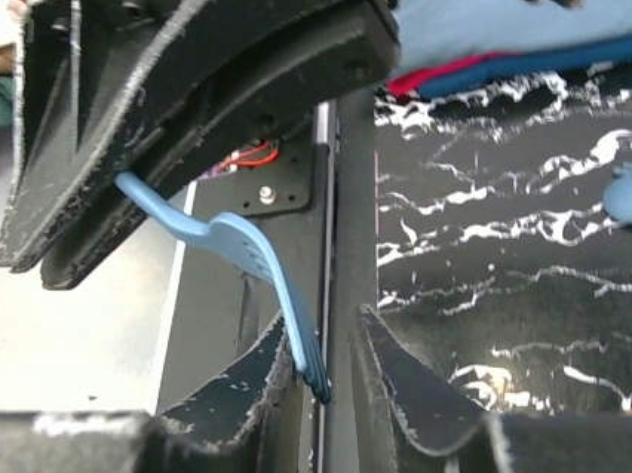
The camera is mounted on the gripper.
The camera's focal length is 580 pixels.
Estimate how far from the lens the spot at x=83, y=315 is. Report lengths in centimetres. 48.8 cm.
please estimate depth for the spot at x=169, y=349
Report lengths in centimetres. 44.4 cm.
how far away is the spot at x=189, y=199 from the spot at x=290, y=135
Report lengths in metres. 0.106 m.
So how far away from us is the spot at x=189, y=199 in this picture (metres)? 0.519 m.
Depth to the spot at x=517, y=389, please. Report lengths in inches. 14.0 in.
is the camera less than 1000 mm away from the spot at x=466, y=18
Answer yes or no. Yes.
